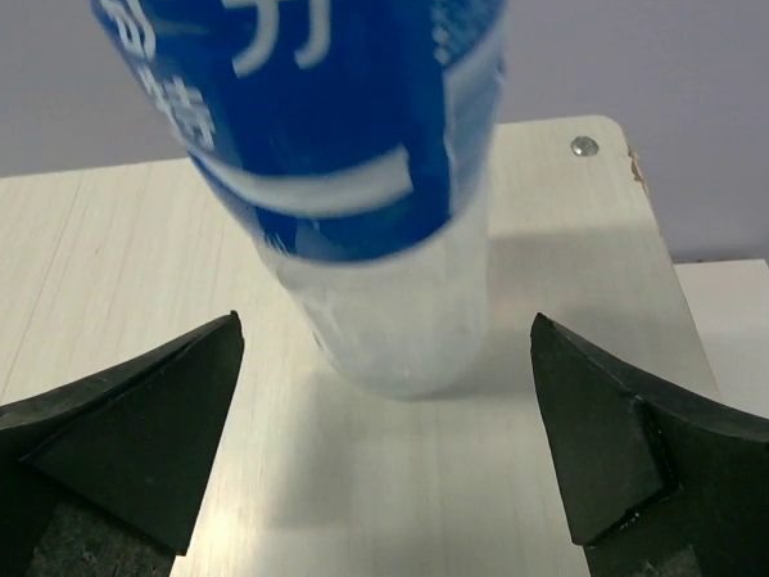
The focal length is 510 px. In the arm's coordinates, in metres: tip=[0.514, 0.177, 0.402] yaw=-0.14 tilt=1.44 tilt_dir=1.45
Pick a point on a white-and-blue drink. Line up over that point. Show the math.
White-and-blue drink: pixel (328, 89)
Where the gripper would land: (400, 374)
Offset right in the picture ~ 0.008 m, ignoring height (the point only appears left of the landing spot because of the viewpoint)
Offset up in the picture ~ -0.013 m, ignoring height (the point only appears above the landing spot because of the viewpoint)
Picture right, in the arm's axes = (cos(yaw), sin(yaw)) = (cos(-0.14), sin(-0.14)) = (0.990, -0.140)
Picture up, in the arm's axes = (-sin(yaw), cos(yaw)) = (0.140, 0.990)
Move = offset right * picture right + offset up * picture up = 0.008 * (0.990, -0.140) + (-0.013) * (0.140, 0.990) = (0.006, -0.014) m
Goal = tip + move = (0.514, 0.177) + (0.006, -0.014) = (0.520, 0.163) m
Length of the move = sqrt(0.006**2 + (-0.014)**2) = 0.015 m
Lined up to begin with (within 0.02 m)? 0.015 < 0.02, so yes
